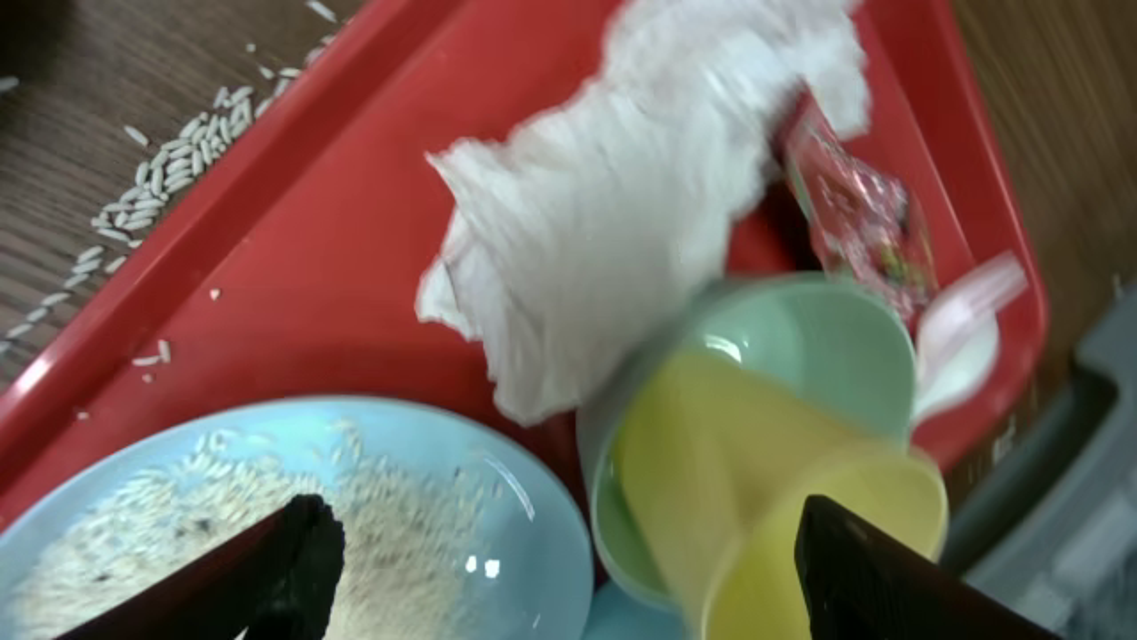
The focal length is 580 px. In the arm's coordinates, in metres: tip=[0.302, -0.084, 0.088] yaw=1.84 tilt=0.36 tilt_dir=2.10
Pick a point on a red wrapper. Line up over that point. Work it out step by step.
Red wrapper: pixel (862, 210)
Going straight down, the gripper lands at: (462, 326)
Gap right in the image ≈ 0.135 m
Gap up in the image ≈ 0.032 m
Image right, in the arm's axes = (cos(yaw), sin(yaw)) = (cos(1.84), sin(1.84)) = (-0.266, 0.964)
Image up, in the arm's axes = (-sin(yaw), cos(yaw)) = (-0.964, -0.266)
Move = gap right · image right + gap up · image up = 0.135 · (-0.266, 0.964) + 0.032 · (-0.964, -0.266) = (-0.067, 0.122) m
Goal = tip + move = (0.302, -0.084) + (-0.067, 0.122) = (0.235, 0.038) m
Length of the move = √((-0.067)² + 0.122²) = 0.139 m
Lined up already (within 0.02 m)? 0.139 ≥ 0.02, so no
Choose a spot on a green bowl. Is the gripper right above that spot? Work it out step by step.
Green bowl: pixel (807, 331)
Going straight down, the gripper lands at: (462, 326)
Gap right in the image ≈ 0.123 m
Gap up in the image ≈ -0.012 m
Image right, in the arm's axes = (cos(yaw), sin(yaw)) = (cos(1.84), sin(1.84)) = (-0.266, 0.964)
Image up, in the arm's axes = (-sin(yaw), cos(yaw)) = (-0.964, -0.266)
Move = gap right · image right + gap up · image up = 0.123 · (-0.266, 0.964) + (-0.012) · (-0.964, -0.266) = (-0.021, 0.122) m
Goal = tip + move = (0.302, -0.084) + (-0.021, 0.122) = (0.281, 0.038) m
Length of the move = √((-0.021)² + 0.122²) = 0.124 m
Lined up (within 0.02 m)? 0.124 ≥ 0.02, so no
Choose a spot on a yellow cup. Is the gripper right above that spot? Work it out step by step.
Yellow cup: pixel (729, 450)
Going straight down, the gripper lands at: (462, 326)
Gap right in the image ≈ 0.052 m
Gap up in the image ≈ -0.014 m
Image right, in the arm's axes = (cos(yaw), sin(yaw)) = (cos(1.84), sin(1.84)) = (-0.266, 0.964)
Image up, in the arm's axes = (-sin(yaw), cos(yaw)) = (-0.964, -0.266)
Move = gap right · image right + gap up · image up = 0.052 · (-0.266, 0.964) + (-0.014) · (-0.964, -0.266) = (0.000, 0.054) m
Goal = tip + move = (0.302, -0.084) + (0.000, 0.054) = (0.302, -0.030) m
Length of the move = √(0.000² + 0.054²) = 0.054 m
Lined up (within 0.02 m)? 0.054 ≥ 0.02, so no
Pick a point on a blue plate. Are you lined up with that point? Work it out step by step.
Blue plate: pixel (523, 568)
Going straight down, the gripper lands at: (462, 326)
Gap right in the image ≈ 0.016 m
Gap up in the image ≈ -0.099 m
Image right, in the arm's axes = (cos(yaw), sin(yaw)) = (cos(1.84), sin(1.84)) = (-0.266, 0.964)
Image up, in the arm's axes = (-sin(yaw), cos(yaw)) = (-0.964, -0.266)
Move = gap right · image right + gap up · image up = 0.016 · (-0.266, 0.964) + (-0.099) · (-0.964, -0.266) = (0.091, 0.042) m
Goal = tip + move = (0.302, -0.084) + (0.091, 0.042) = (0.393, -0.042) m
Length of the move = √(0.091² + 0.042²) = 0.100 m
Lined up (within 0.02 m)? 0.100 ≥ 0.02, so no
